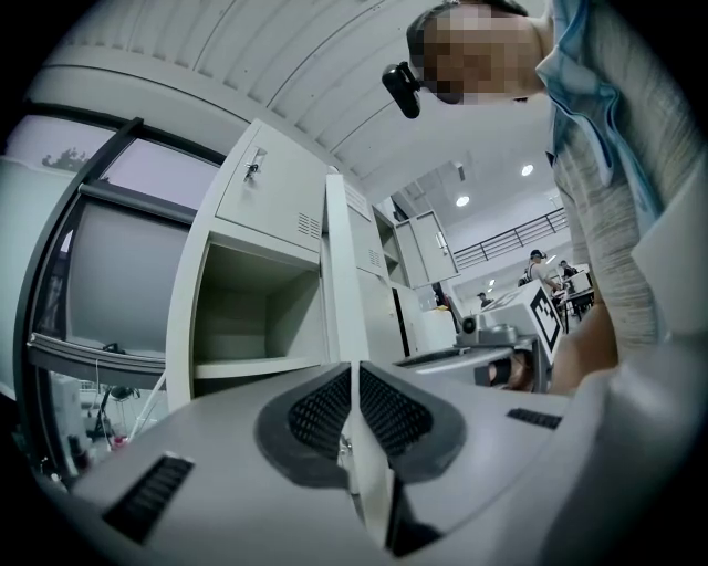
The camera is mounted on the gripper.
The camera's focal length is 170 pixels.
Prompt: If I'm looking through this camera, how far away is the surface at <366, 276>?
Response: 49.6 centimetres

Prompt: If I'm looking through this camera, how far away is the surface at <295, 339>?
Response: 42.3 centimetres

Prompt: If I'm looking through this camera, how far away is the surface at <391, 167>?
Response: 147.3 centimetres

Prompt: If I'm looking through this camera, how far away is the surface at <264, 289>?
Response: 50.9 centimetres

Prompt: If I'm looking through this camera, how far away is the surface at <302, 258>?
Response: 33.9 centimetres

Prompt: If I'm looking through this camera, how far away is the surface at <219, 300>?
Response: 47.2 centimetres

